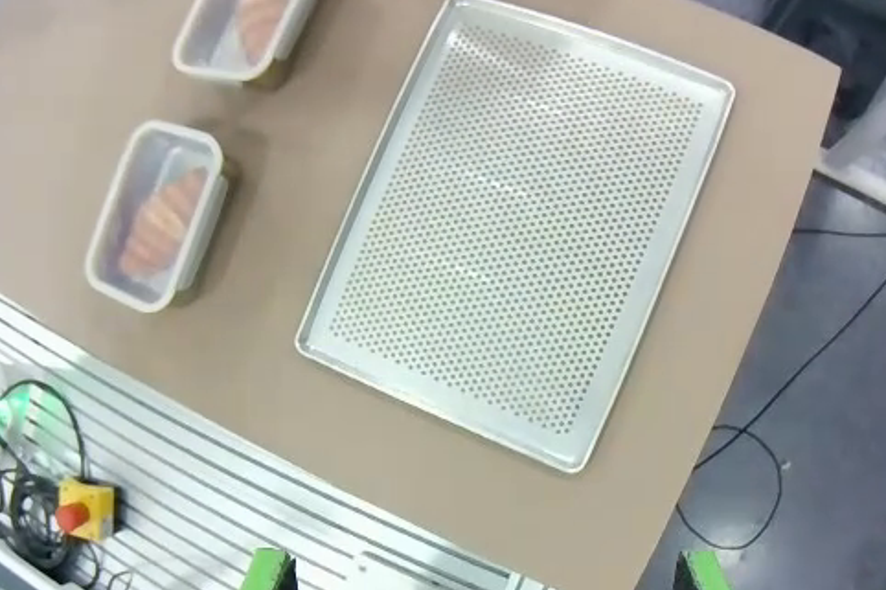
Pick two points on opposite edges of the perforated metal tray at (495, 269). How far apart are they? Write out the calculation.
True size ≈ 30.8 cm
Edges: (371, 160), (661, 283)
Apparent size = sqrt((661 - 371)^2 + (283 - 160)^2) = 315 px
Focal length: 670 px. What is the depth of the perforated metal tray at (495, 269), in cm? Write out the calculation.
Distance = focal length * true size / apparent size = 670 * 30.8 / 315 = 65.5 cm
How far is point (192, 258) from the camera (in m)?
0.62
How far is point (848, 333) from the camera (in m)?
1.39
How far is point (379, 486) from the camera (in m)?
0.65
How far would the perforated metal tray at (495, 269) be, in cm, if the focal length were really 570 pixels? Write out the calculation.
Distance = focal length * true size / apparent size = 570 * 30.8 / 315 = 55.7 cm
